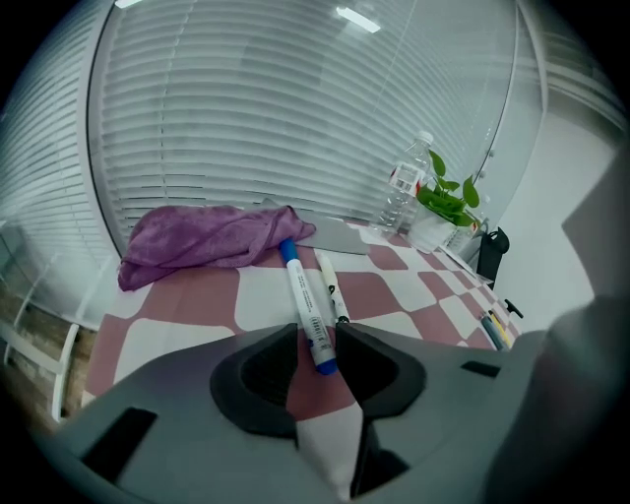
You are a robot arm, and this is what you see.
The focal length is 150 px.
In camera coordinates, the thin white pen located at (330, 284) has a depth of 15 cm.
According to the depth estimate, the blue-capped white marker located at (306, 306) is 12 cm from the camera.
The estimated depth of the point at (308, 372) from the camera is 9 cm.
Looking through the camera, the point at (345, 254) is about 22 cm away.
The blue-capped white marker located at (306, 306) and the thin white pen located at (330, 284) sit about 4 cm from each other.
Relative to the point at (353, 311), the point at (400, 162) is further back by 9 cm.
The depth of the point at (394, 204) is 26 cm.
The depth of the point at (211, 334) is 9 cm.
